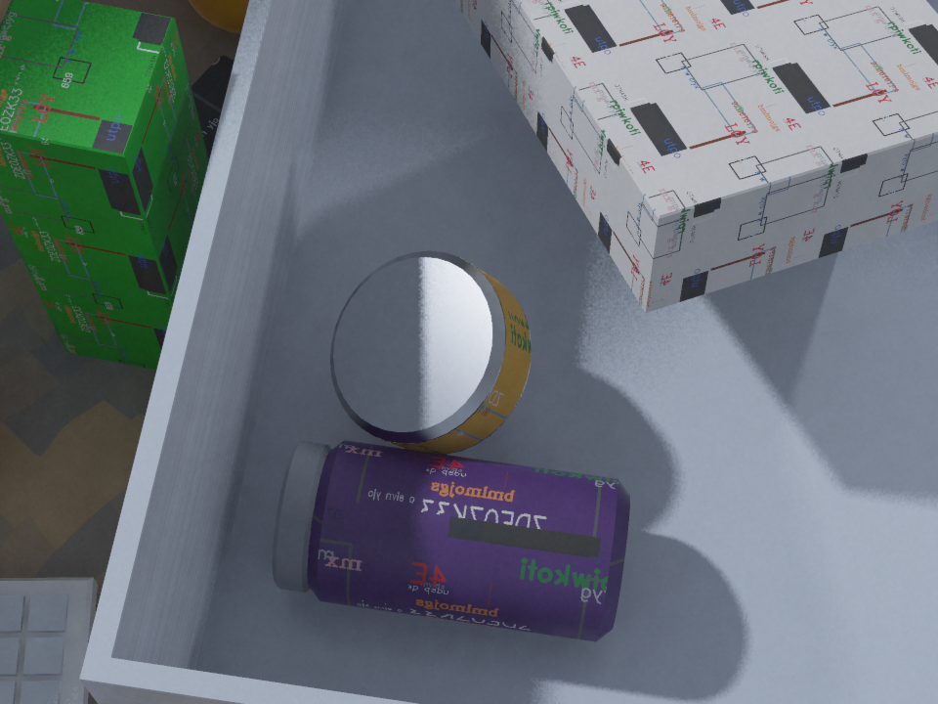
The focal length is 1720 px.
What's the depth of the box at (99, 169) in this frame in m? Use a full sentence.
In this image, the depth of the box at (99, 169) is roughly 0.647 metres.
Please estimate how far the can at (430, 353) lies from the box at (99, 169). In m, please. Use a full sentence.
Between the can at (430, 353) and the box at (99, 169), the distance is 0.162 metres.
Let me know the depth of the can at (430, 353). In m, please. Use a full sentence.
In this image, the depth of the can at (430, 353) is roughly 0.727 metres.
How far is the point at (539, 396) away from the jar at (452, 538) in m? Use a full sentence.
As the crow flies, the point at (539, 396) to the jar at (452, 538) is 0.123 metres.
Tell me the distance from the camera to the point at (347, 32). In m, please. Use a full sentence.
From the viewpoint of this photo, the point at (347, 32) is 0.895 metres away.
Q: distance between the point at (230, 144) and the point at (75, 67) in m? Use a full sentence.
The distance separating the point at (230, 144) and the point at (75, 67) is roughly 0.065 metres.
